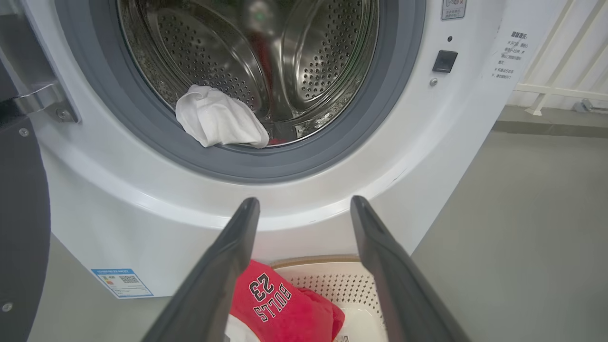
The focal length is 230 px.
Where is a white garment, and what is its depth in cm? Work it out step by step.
Position in the image: (216, 118)
Endpoints: (177, 101), (265, 146)
Apparent size = sqrt((265 - 177)**2 + (146 - 101)**2) = 99 px
True size ~ 13.8 cm
Depth = focal length * true size / apparent size = 230 * 13.8 / 99 = 32.1 cm
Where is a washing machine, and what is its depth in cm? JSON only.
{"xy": [372, 80], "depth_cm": 27.4}
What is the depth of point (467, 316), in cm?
49.8
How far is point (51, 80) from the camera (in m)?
0.206
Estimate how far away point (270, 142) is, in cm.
36.1
